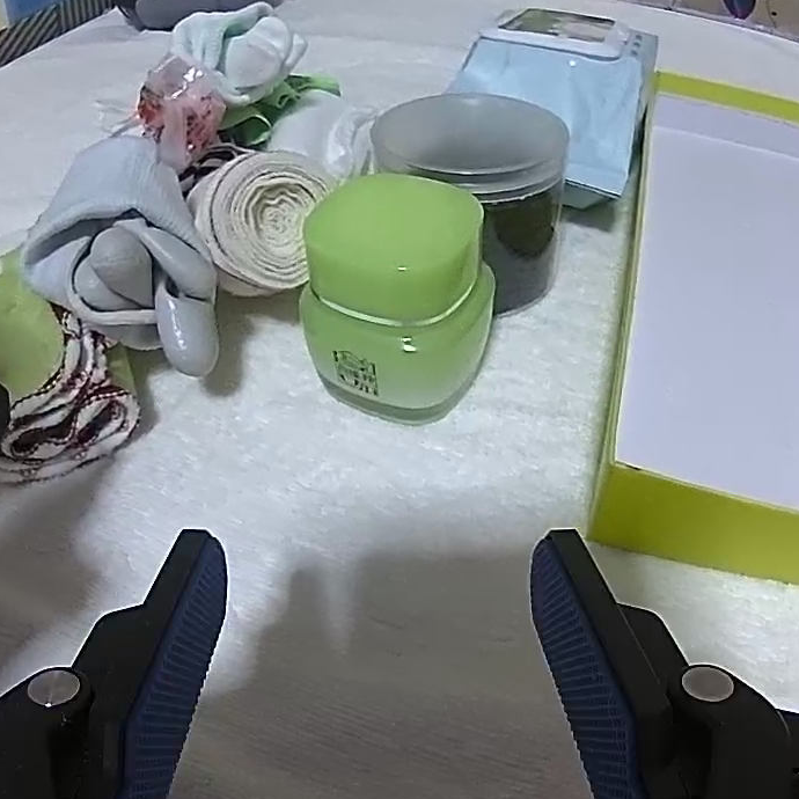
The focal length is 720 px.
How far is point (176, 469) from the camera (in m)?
0.208
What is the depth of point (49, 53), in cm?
53.6
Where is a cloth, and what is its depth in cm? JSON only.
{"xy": [250, 205], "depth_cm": 21.5}
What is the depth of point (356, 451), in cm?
21.1
